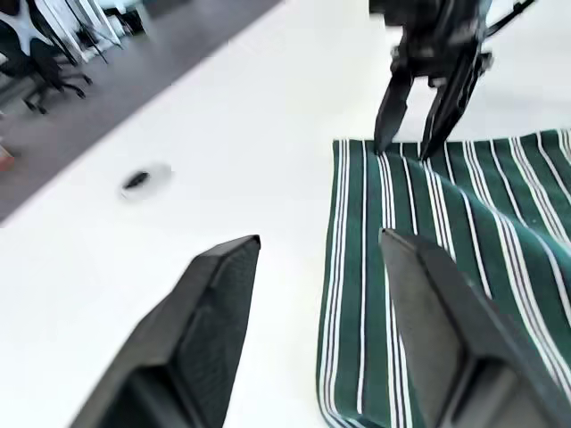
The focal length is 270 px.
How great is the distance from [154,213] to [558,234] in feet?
1.234

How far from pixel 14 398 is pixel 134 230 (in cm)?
16.8

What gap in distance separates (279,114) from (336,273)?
0.268 m

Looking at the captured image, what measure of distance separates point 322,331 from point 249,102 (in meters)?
0.366

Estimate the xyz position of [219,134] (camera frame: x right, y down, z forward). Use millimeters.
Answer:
(-106, -137, 387)

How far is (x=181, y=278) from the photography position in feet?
0.222

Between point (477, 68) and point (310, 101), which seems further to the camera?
point (310, 101)

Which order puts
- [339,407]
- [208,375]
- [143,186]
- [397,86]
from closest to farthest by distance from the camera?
[208,375] → [339,407] → [397,86] → [143,186]

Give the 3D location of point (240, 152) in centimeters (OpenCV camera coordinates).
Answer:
(-7.0, -10.2, 35.4)

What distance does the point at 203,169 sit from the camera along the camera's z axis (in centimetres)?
34.6

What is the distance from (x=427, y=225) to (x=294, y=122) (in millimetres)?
231

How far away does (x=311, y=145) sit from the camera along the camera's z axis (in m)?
0.333

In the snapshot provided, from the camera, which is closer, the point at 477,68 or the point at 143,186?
the point at 477,68

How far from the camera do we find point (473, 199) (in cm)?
23.3

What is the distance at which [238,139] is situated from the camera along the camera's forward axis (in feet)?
1.218

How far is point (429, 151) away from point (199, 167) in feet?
0.882

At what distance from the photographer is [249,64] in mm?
491

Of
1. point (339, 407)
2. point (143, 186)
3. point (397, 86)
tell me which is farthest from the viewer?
point (143, 186)

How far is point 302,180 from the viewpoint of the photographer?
0.298 meters

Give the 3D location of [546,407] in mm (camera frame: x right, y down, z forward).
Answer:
(41, 29, 43)

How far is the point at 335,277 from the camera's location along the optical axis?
0.220 meters

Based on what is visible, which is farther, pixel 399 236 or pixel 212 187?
pixel 212 187

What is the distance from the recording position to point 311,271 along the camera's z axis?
0.228m
